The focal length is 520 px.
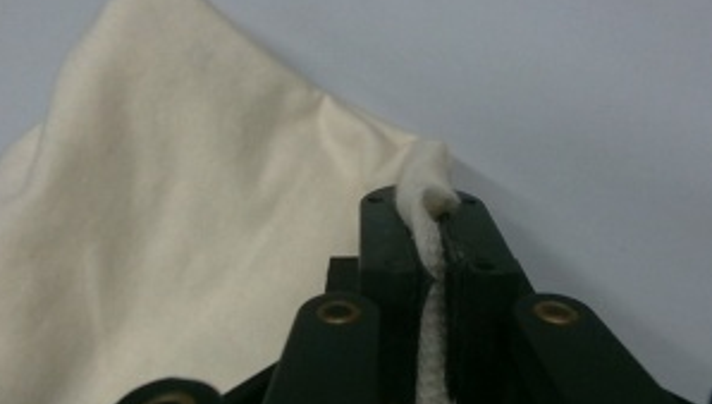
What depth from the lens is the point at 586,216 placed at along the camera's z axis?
0.115 metres

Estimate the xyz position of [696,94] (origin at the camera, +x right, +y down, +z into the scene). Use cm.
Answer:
(8.4, -2.6, 12.4)

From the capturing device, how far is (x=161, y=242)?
0.115 metres

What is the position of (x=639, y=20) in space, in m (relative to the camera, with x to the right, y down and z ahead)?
(0.076, -0.049, 0.136)

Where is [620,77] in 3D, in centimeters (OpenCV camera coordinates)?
(6.7, -3.2, 12.9)

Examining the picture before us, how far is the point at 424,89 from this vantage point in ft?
0.451

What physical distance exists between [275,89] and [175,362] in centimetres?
6.3

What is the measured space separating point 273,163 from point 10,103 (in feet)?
0.324

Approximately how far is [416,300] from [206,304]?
50 mm

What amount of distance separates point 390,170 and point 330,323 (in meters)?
0.050

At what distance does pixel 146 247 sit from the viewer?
115 millimetres

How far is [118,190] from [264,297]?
41 mm

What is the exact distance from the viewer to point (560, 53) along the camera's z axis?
13.5 centimetres

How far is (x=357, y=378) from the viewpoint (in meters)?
0.059

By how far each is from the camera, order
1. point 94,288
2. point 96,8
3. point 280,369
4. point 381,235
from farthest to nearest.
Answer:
point 96,8, point 94,288, point 381,235, point 280,369

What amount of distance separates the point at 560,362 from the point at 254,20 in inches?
5.36

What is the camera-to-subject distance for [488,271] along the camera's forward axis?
74 mm

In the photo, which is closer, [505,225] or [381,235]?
[381,235]

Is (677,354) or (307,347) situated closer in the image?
(307,347)

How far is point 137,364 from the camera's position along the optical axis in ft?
0.350

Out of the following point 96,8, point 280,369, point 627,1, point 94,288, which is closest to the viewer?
point 280,369

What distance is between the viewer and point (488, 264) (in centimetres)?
7.7

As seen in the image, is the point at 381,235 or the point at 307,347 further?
the point at 381,235
